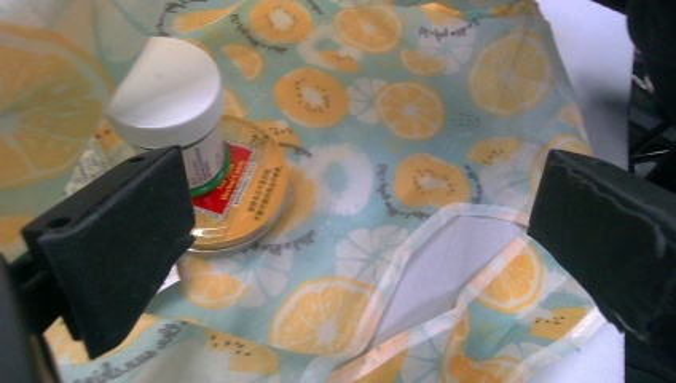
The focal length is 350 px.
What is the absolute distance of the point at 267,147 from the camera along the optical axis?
175 millimetres

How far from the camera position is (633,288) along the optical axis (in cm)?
6.6

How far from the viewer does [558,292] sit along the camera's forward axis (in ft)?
0.62

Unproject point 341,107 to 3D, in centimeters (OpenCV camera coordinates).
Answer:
(0.3, -5.5, 22.5)

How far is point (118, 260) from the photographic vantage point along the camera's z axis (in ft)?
0.20

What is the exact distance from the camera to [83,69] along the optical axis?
0.340ft

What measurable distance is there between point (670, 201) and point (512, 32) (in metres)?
0.18

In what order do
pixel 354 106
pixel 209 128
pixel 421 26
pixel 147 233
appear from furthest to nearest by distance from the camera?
pixel 421 26 → pixel 354 106 → pixel 209 128 → pixel 147 233

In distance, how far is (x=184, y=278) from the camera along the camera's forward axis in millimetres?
160

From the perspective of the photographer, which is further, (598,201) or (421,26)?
(421,26)

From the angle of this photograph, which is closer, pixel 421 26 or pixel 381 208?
pixel 381 208

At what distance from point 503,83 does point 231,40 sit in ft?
0.60

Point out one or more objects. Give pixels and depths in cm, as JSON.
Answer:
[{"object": "red label", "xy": [219, 198], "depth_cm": 15.8}, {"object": "fruit-print bag", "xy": [415, 171], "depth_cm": 21.2}, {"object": "white-capped bottle", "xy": [172, 96], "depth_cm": 11.5}, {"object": "tin lid", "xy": [247, 209], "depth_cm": 15.8}]

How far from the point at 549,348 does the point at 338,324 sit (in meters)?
0.11

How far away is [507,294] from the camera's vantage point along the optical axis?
0.618 ft

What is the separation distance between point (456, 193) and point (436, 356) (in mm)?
93

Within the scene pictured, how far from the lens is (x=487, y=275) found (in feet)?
0.63

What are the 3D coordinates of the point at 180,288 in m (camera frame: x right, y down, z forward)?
(-0.072, 0.044, 0.158)
